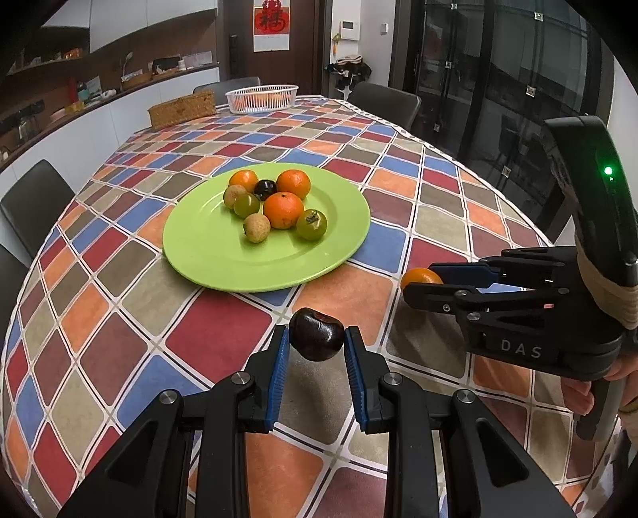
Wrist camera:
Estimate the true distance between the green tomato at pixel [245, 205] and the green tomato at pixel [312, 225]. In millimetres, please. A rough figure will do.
Approx. 78 mm.
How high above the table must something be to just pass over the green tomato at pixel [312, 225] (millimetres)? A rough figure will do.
Approx. 32 mm.
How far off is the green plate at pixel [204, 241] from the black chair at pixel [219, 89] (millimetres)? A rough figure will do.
Approx. 1148 mm.
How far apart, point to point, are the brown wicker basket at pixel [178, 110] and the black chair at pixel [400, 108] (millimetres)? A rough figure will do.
Approx. 742 mm.
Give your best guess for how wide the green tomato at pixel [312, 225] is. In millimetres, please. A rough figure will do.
Approx. 27 mm.
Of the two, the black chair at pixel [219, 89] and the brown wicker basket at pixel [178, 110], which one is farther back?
The black chair.
